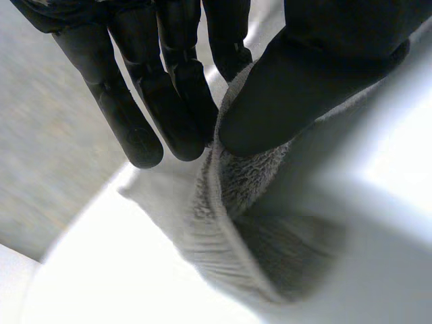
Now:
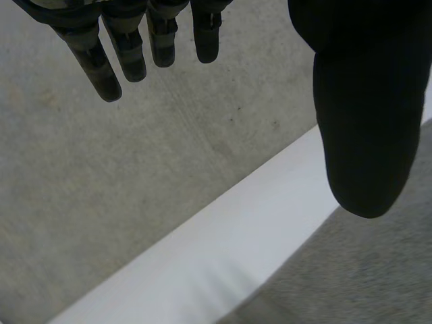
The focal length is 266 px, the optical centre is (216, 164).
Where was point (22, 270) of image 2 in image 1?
[9, 201]
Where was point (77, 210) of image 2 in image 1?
[42, 133]
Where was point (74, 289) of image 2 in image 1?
[69, 208]
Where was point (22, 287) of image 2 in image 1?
[16, 216]
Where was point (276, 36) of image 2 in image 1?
out of view
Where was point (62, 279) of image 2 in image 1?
[53, 201]
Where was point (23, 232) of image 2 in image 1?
out of view
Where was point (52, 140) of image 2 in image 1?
out of view
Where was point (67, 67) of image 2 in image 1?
out of view
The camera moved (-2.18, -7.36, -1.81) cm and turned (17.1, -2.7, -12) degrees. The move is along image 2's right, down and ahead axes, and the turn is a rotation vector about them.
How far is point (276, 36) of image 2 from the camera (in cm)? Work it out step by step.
In image 1: out of view, so can't triangulate
Depth ≈ 76.6 cm
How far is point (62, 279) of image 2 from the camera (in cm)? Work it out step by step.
In image 1: (53, 201)
Lens distortion: small
Corrected for the turn = (53, 201) rotated by (-17.1, 2.7, 12) degrees = (46, 248)
Parallax in y = 248 - 279 = -31 px
Pixels from centre = 248 - 164 = 84 px
Depth = (focal length × move down - pixels from centre × move ahead) / parallax = (266 × (-7.36) - 84 × (-1.81)) / (-31) = (-1957.76 - (-152.04)) / (-31) = -1805.72 / (-31) = 58.2 cm
